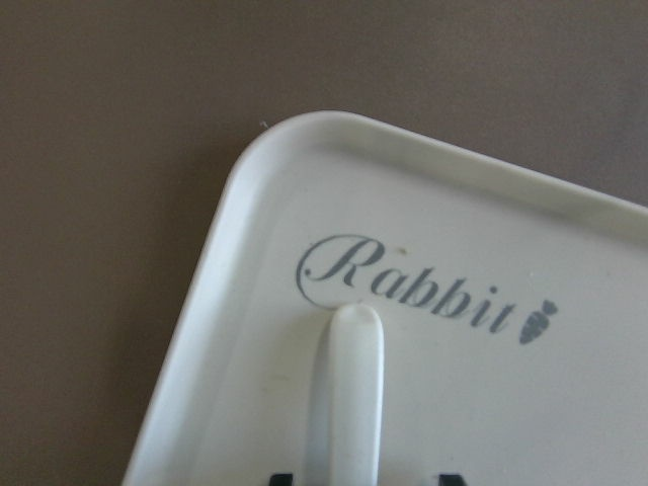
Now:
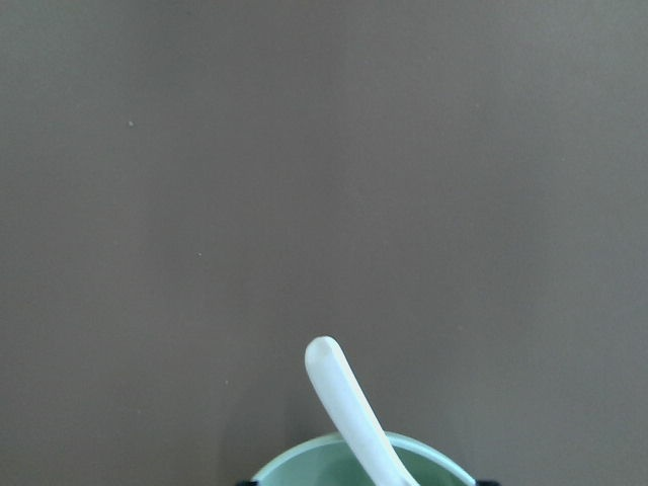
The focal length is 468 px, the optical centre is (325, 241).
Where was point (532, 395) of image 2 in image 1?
out of view
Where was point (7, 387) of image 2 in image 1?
out of view
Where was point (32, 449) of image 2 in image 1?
out of view
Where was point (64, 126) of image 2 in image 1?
out of view
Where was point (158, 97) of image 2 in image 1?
out of view
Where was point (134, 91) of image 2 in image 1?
out of view
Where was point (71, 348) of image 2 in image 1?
out of view
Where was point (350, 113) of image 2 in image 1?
out of view
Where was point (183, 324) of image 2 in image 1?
out of view
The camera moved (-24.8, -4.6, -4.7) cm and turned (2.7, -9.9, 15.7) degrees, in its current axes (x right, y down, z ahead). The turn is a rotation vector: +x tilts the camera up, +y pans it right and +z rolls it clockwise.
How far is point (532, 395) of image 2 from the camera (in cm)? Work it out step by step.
Same point in image 1: out of view, so can't triangulate
Estimated depth: about 23.7 cm
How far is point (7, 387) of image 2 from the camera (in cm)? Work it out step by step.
Same point in image 1: out of view, so can't triangulate
Estimated depth: about 29.6 cm
